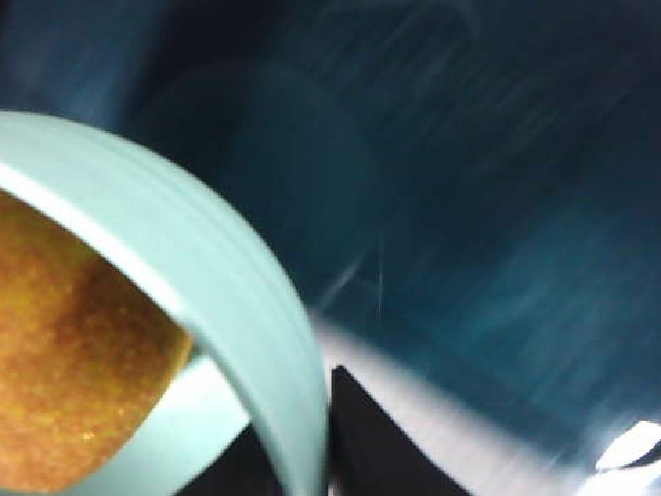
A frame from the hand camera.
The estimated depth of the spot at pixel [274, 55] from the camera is 0.177 m.
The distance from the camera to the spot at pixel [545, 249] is 0.184 m.
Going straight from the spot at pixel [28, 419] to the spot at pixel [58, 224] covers 0.034 m.
